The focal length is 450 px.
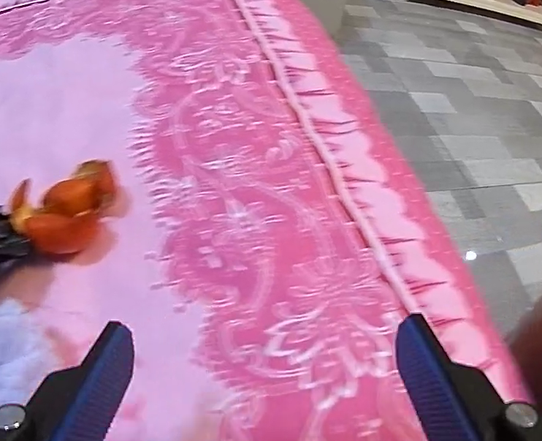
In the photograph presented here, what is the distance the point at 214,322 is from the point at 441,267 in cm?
14.9

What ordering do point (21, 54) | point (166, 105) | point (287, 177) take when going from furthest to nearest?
point (21, 54) → point (166, 105) → point (287, 177)

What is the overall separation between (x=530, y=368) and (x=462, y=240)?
73.6cm

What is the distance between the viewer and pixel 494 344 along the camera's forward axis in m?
0.247

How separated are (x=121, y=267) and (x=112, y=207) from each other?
0.045m

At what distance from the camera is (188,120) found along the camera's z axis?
31.5 cm

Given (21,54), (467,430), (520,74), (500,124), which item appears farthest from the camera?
(520,74)

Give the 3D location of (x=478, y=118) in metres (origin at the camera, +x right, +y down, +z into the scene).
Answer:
(0.672, -0.328, 1.322)

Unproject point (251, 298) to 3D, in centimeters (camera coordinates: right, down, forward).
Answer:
(-1.0, 4.0, 23.3)

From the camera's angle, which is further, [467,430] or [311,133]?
[311,133]

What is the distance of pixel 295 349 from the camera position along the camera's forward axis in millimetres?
214

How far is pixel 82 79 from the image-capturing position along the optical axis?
338 mm

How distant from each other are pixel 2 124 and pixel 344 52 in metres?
1.293

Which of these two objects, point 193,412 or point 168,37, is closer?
point 193,412

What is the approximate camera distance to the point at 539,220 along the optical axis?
107.6 cm

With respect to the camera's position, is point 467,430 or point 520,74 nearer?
point 467,430

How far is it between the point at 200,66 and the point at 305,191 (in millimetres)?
152

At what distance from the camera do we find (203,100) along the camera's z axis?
33.0 centimetres

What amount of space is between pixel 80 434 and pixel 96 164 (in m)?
0.201

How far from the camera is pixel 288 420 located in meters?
0.191

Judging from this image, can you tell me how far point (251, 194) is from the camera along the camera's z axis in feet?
0.911

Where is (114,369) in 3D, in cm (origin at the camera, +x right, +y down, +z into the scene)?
(-3.8, 3.7, 10.2)

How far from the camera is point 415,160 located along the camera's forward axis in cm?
112.5
